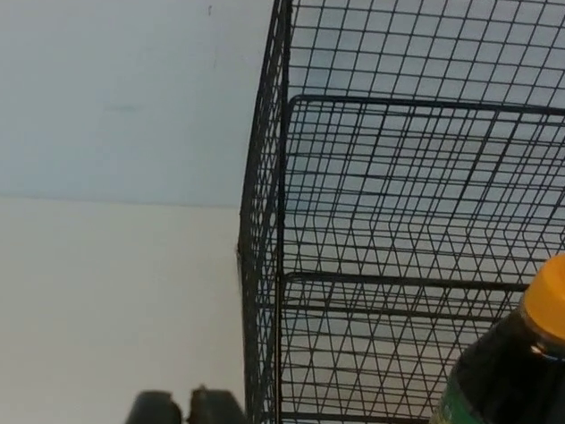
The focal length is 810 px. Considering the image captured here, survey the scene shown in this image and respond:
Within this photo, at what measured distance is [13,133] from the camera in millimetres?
543

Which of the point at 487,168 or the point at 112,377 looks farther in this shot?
the point at 487,168

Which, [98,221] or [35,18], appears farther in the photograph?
[98,221]

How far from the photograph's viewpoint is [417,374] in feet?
1.720

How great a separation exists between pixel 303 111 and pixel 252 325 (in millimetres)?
154

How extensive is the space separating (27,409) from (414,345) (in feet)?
0.825

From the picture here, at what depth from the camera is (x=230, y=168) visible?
582mm

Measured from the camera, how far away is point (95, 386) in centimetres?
47.7

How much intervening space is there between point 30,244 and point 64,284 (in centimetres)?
4.6

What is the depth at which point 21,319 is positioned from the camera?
0.504m

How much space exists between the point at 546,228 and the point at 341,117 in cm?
19.8

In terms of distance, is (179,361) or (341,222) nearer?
(179,361)

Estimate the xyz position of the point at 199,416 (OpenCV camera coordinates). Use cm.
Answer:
(-1.1, 2.7, 10.3)

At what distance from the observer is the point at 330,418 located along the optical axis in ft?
1.586

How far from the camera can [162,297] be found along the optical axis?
53.8 centimetres

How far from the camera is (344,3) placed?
19.84 inches

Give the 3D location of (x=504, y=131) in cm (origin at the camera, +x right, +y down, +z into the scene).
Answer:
(14.9, -5.4, 58.1)
